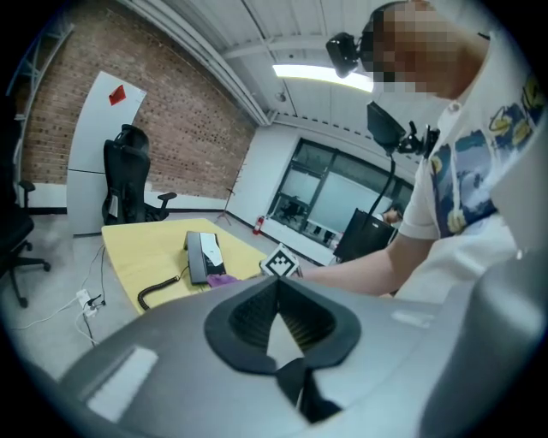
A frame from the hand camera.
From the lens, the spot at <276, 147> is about 2.8 m away.
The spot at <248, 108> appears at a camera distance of 2.1 m.
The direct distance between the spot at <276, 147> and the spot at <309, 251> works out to 2.5 m.
